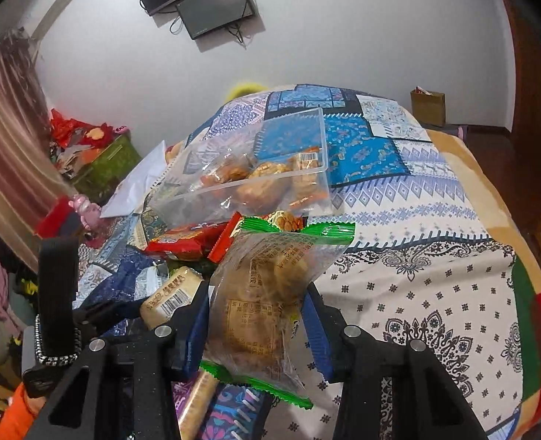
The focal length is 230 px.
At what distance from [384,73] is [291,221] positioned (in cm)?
140.0

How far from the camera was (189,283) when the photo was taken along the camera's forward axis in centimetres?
20.2

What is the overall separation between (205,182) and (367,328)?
283mm

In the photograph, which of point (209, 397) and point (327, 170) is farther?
point (327, 170)

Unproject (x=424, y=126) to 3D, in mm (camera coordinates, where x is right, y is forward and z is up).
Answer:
(851, 970, 520)

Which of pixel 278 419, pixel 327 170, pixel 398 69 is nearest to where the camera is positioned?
pixel 278 419

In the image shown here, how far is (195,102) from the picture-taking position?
1.32 metres

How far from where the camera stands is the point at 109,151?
4.238 ft

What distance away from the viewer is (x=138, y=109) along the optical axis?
1338 mm

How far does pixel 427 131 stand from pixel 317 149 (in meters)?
0.24

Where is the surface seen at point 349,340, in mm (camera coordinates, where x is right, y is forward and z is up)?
(28, 68, -41)

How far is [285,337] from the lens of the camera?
88mm

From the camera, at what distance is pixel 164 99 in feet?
4.27

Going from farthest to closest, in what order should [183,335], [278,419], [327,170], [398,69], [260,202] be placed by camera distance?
[398,69] > [260,202] > [327,170] > [278,419] > [183,335]

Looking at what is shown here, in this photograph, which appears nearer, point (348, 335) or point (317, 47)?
point (348, 335)

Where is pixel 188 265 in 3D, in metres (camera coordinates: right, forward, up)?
(-0.089, 0.235, -0.049)

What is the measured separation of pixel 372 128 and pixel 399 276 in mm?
306

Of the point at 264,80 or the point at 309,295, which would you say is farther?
the point at 264,80

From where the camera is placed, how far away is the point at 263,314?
0.279ft

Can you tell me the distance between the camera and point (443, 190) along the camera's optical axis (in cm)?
22.5

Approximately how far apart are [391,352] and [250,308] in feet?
0.19

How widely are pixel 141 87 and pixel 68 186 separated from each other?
933 mm

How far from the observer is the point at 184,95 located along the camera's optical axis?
1287 millimetres
